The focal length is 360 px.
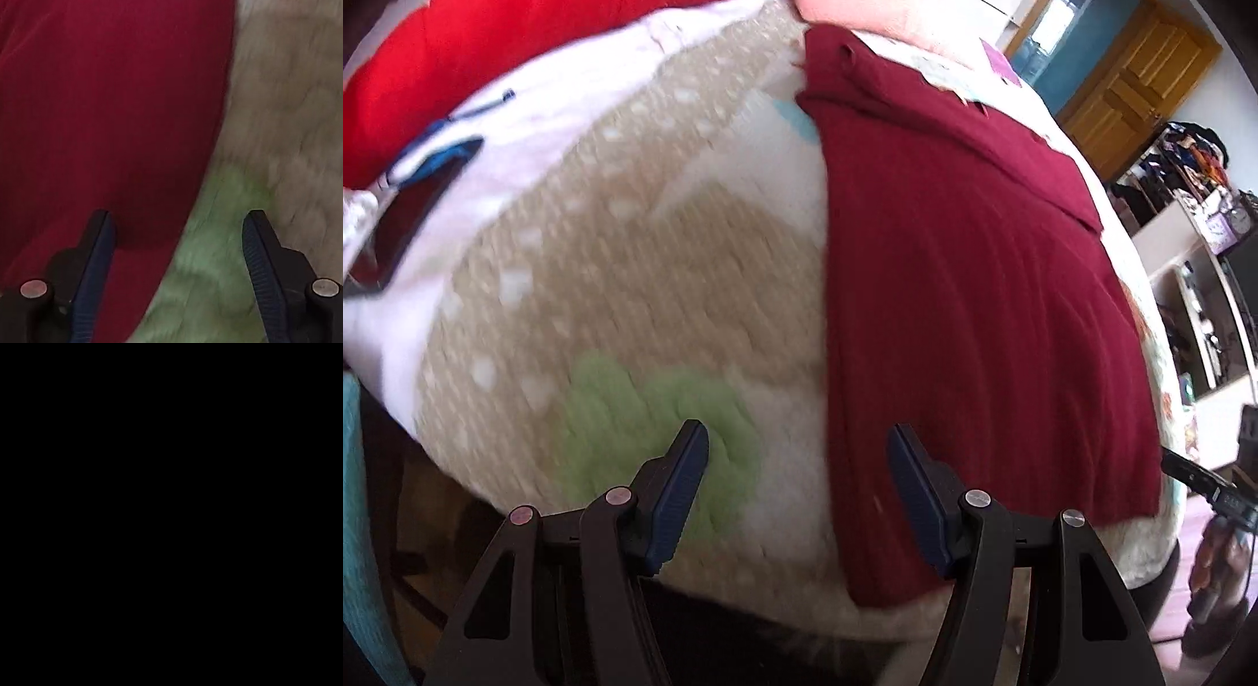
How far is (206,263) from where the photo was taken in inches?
5.07

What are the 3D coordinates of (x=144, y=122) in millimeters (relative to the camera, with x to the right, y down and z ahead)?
(-12, -22, 159)

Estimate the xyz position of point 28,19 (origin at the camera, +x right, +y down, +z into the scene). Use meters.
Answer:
(-0.108, -0.111, 0.234)

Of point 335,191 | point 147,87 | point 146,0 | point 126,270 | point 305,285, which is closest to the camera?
point 305,285

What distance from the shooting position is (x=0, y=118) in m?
0.196

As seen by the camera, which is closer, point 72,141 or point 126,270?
point 126,270

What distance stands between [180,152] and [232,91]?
0.034m

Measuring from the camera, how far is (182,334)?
0.124 m

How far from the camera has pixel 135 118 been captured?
162mm

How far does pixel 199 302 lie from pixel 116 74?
11.5 cm

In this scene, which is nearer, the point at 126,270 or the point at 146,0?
the point at 126,270

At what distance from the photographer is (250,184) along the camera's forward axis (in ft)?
0.429

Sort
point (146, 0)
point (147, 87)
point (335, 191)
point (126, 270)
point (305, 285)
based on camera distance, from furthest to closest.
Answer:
point (146, 0) > point (147, 87) > point (126, 270) > point (335, 191) > point (305, 285)

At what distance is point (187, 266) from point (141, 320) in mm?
29

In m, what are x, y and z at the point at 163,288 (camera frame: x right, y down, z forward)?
(-0.003, 0.045, 0.133)

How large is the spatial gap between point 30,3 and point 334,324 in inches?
11.10

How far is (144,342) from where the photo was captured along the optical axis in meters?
0.129

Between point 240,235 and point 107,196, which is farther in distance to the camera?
point 107,196

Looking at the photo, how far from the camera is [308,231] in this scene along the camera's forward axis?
0.116 m

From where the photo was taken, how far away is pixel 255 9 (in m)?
0.154

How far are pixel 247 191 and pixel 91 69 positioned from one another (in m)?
0.108

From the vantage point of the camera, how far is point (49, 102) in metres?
0.186

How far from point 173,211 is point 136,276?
0.030 m
